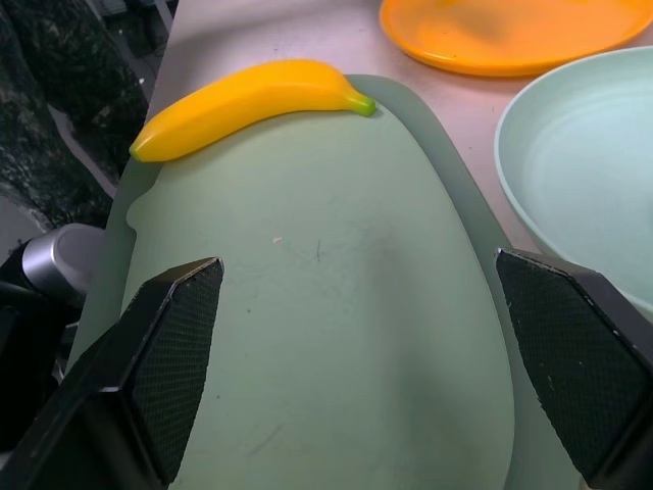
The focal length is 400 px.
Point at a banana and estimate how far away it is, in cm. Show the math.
Location: (259, 92)
Opposite edges: (143, 128), (347, 82)
Size in the image = sqrt((347 - 143)^2 + (128 - 82)^2) = 209 px
Actual size ≈ 13.3 cm
Depth = focal length * actual size / size in the image = 400 * 13.3 / 209 = 25.5 cm
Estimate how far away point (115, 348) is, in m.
0.061
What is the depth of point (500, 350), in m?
0.157
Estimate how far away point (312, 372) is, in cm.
16.7
